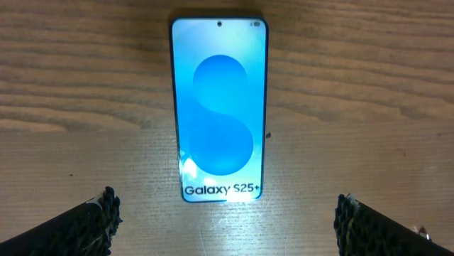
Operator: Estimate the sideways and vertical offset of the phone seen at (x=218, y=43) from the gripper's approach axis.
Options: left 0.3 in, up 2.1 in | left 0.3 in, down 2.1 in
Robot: left 0.3 in, up 2.1 in
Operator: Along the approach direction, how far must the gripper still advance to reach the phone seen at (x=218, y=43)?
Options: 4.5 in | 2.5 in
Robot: 4.5 in
